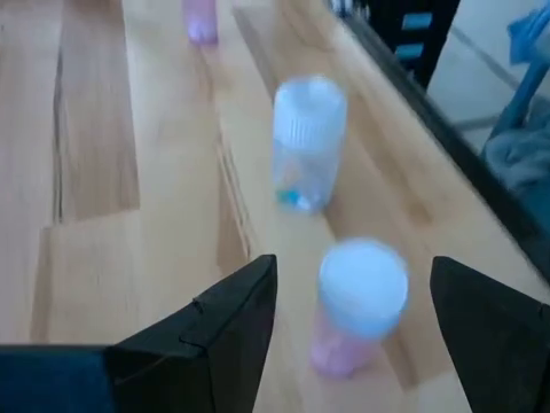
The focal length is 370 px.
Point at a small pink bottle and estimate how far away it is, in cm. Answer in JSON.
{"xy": [199, 29], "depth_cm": 27.9}
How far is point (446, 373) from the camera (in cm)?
15.2
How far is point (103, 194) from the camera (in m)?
0.188
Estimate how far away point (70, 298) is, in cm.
15.3
